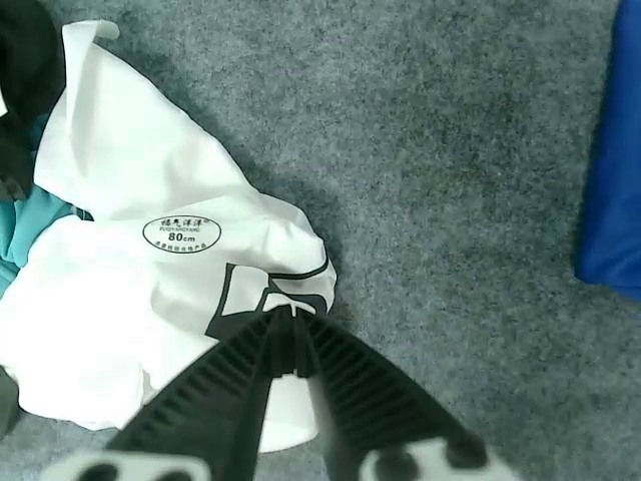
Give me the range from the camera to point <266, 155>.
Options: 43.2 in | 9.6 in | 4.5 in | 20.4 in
9.6 in
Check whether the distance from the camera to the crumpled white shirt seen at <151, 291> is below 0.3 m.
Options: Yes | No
Yes
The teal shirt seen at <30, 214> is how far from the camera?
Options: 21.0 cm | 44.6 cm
21.0 cm
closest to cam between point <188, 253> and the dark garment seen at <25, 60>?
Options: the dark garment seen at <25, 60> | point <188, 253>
point <188, 253>
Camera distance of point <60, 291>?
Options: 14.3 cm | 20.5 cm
20.5 cm
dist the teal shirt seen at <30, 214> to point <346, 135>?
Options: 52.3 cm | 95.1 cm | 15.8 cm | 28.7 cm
15.8 cm
